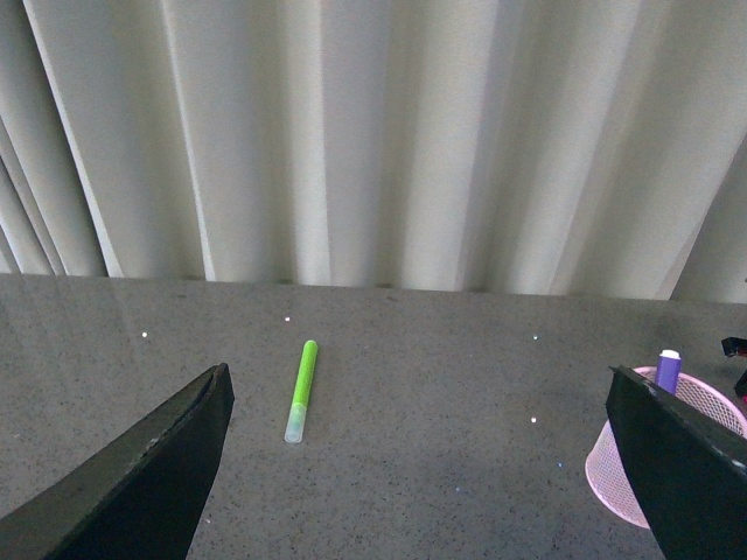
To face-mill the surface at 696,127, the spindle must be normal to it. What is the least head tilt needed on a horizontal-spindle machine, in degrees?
2
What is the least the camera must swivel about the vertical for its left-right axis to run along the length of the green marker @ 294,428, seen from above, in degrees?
89
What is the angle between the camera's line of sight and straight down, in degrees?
59
